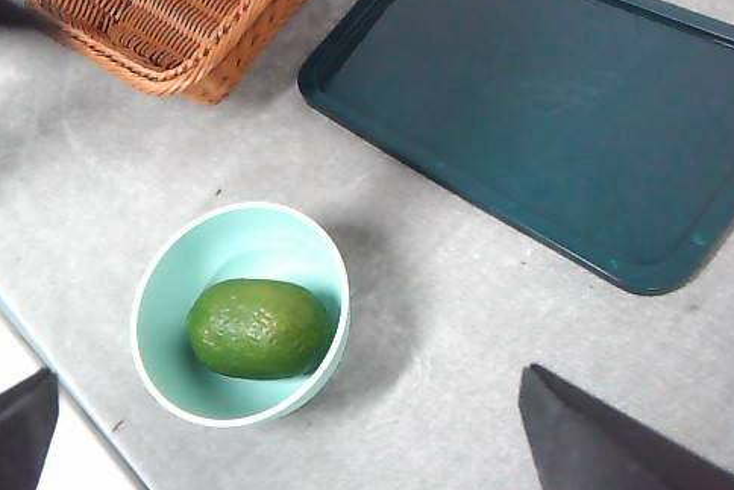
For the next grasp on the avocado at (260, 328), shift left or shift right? Left.
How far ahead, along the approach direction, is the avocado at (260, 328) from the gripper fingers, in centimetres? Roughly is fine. 20 centimetres more.
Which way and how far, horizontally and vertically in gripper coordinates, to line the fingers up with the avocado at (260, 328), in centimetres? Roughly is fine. Move the gripper 2 centimetres left and 10 centimetres down.
